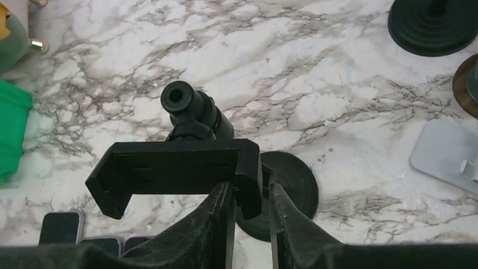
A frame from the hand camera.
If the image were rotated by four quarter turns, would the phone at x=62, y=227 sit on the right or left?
left
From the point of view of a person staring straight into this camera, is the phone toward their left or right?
right
